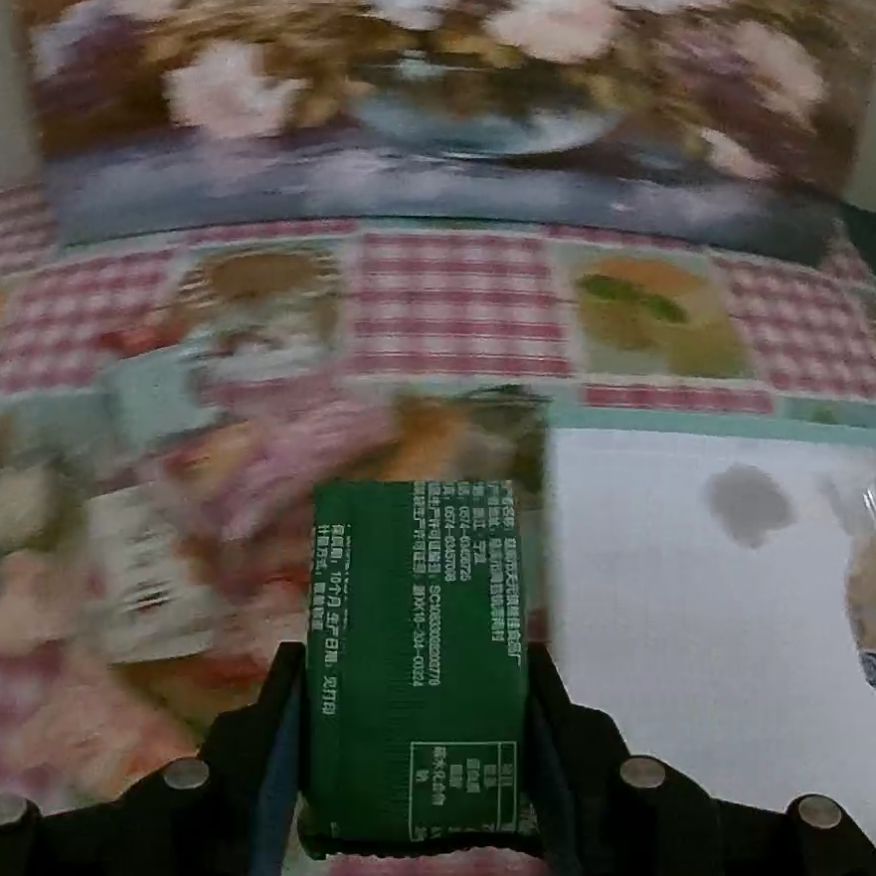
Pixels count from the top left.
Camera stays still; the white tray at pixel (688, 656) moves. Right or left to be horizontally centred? left
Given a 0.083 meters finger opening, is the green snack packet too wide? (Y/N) N
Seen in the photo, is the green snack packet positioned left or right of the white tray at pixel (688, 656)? left
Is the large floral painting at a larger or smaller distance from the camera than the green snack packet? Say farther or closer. farther
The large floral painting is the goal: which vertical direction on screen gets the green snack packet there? up
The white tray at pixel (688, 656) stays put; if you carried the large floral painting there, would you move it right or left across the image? right
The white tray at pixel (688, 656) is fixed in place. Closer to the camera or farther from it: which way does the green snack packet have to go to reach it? farther
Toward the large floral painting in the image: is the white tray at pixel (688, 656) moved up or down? up
